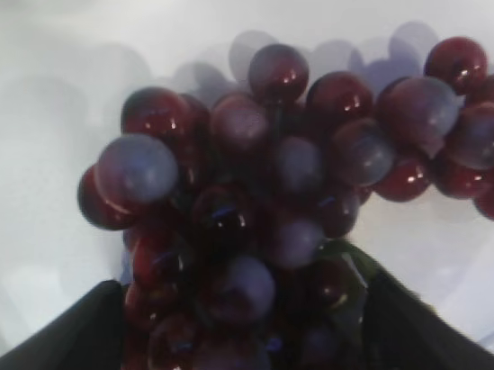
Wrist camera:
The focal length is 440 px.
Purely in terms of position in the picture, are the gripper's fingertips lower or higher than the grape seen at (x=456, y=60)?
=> Lower.
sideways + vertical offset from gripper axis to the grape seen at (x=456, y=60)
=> Right by 2.5 inches, up by 2.4 inches.
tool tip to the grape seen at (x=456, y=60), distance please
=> About 3.8 inches.
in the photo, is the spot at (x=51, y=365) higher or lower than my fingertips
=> Lower.
